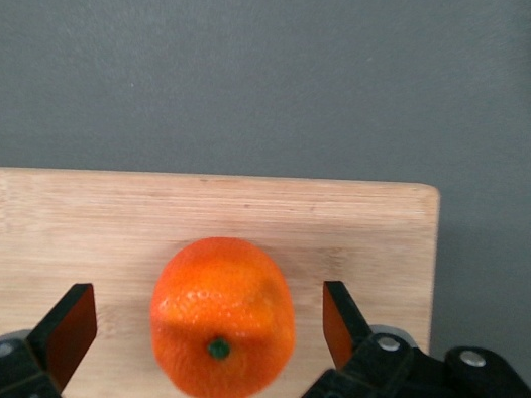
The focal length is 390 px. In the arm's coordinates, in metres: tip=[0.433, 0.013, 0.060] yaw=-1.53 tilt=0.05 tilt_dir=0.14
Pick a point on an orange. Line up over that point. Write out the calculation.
Orange: at (222, 304)
Spot straight below the gripper: (210, 307)
Error right in the image ≈ 0.005 m
Error up in the image ≈ 0.004 m
Image right, in the arm's axes = (cos(yaw), sin(yaw)) = (cos(-1.53), sin(-1.53)) = (0.041, -0.999)
Image up, in the arm's axes = (-sin(yaw), cos(yaw)) = (0.999, 0.041)
Move = error right · image right + error up · image up = 0.005 · (0.041, -0.999) + 0.004 · (0.999, 0.041) = (0.004, -0.005) m
New position = tip + move = (0.433, 0.013) + (0.004, -0.005) = (0.437, 0.008) m
Distance to move = √(0.004² + (-0.005)²) = 0.006 m
Already lined up (within 0.02 m)? 0.006 < 0.02, so yes
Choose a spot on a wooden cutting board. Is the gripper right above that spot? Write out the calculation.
Wooden cutting board: at (2, 238)
Spot straight below the gripper: (210, 307)
Error right in the image ≈ -0.118 m
Error up in the image ≈ 0.018 m
Image right, in the arm's axes = (cos(yaw), sin(yaw)) = (cos(-1.53), sin(-1.53)) = (0.041, -0.999)
Image up, in the arm's axes = (-sin(yaw), cos(yaw)) = (0.999, 0.041)
Move = error right · image right + error up · image up = -0.118 · (0.041, -0.999) + 0.018 · (0.999, 0.041) = (0.013, 0.119) m
New position = tip + move = (0.433, 0.013) + (0.013, 0.119) = (0.446, 0.132) m
Distance to move = √(0.013² + 0.119²) = 0.120 m
Lined up (within 0.02 m)? 0.120 ≥ 0.02, so no
